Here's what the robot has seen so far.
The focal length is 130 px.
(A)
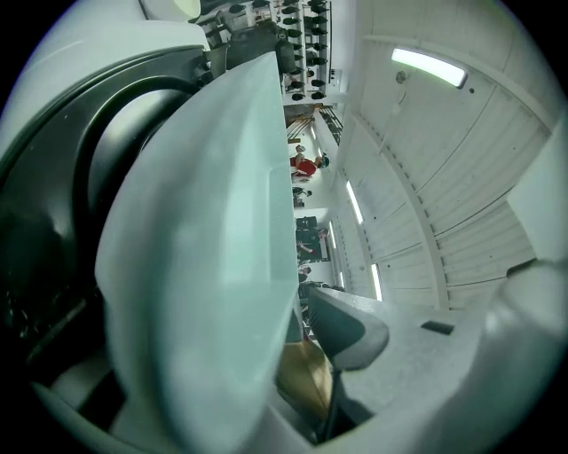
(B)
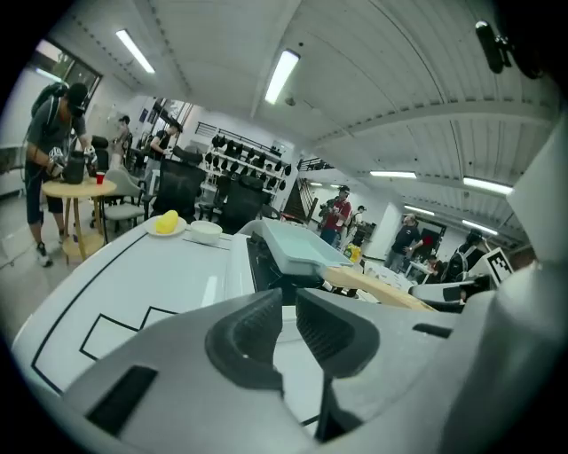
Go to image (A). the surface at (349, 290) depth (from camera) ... 4.20 meters
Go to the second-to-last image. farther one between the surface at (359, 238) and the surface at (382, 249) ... The surface at (359, 238)
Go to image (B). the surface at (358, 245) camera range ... 0.46 meters
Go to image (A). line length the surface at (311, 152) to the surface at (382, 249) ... 3.70 meters
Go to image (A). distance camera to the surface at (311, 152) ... 4.26 meters
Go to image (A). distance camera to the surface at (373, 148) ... 2.36 meters
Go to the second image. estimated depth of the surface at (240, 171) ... 2.69 meters
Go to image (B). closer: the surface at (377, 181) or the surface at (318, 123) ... The surface at (318, 123)
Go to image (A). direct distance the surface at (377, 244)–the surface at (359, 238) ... 0.62 meters
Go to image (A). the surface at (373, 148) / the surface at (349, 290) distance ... 4.38 meters
